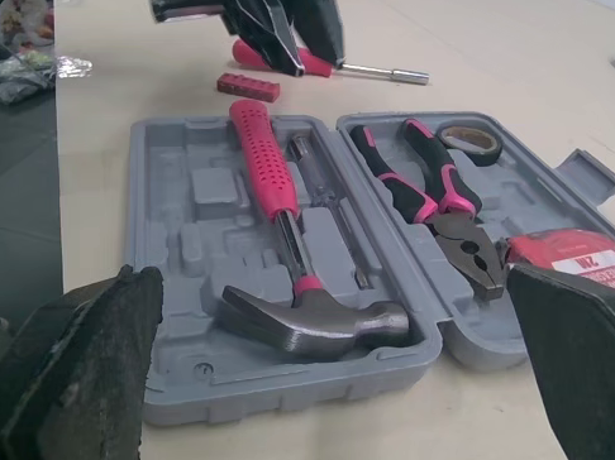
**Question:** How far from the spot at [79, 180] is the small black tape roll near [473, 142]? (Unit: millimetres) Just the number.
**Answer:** 253

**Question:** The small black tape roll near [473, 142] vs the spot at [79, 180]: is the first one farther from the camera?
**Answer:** yes

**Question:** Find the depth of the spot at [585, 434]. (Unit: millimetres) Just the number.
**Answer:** 75

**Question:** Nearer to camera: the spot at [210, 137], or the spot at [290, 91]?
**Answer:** spot at [210, 137]

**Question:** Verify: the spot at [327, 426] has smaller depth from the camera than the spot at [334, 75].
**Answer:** yes

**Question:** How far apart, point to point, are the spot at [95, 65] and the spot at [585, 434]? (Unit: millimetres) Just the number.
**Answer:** 419

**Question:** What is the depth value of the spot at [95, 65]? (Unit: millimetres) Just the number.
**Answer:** 397

